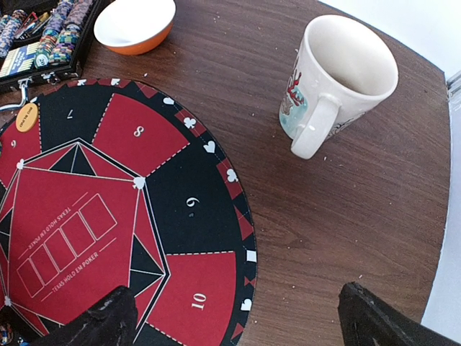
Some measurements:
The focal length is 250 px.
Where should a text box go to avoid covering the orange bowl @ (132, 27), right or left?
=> Right
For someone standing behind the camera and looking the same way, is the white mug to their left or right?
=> Right
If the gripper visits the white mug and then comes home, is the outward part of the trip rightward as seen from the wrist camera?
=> Yes
